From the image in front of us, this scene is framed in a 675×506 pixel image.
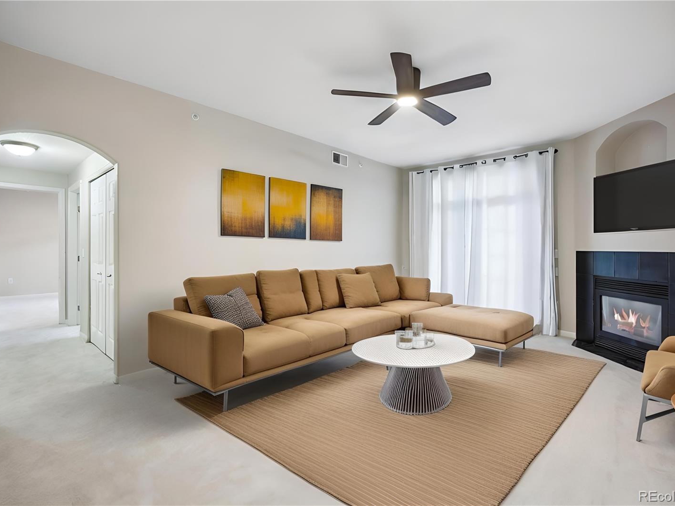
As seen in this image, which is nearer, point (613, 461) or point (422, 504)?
point (422, 504)

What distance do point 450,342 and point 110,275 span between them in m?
3.51

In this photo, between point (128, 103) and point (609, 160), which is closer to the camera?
point (128, 103)

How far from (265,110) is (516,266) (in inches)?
161

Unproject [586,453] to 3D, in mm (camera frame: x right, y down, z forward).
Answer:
(1431, 1153, 2080)

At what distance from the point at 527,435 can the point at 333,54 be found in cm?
297

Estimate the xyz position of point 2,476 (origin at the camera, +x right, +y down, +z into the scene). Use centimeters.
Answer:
(-172, 115, 183)

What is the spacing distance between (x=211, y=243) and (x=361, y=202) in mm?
2774

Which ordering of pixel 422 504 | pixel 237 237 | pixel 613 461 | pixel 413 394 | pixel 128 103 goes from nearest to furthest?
pixel 422 504 → pixel 613 461 → pixel 413 394 → pixel 128 103 → pixel 237 237

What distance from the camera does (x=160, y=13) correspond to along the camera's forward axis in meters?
2.26

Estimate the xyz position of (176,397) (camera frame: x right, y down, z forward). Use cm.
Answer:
(-128, 115, 285)

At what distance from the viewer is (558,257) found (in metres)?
5.02

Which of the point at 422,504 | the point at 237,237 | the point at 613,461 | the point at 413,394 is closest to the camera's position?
the point at 422,504

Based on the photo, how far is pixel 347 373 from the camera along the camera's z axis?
341 centimetres

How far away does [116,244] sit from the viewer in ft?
10.3

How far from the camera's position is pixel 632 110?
3.92m

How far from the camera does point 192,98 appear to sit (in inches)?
142

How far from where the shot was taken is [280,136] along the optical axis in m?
4.55

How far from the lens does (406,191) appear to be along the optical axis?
265 inches

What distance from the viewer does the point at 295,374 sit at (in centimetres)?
340

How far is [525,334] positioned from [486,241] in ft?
6.79

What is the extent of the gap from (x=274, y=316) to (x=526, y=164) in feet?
13.7
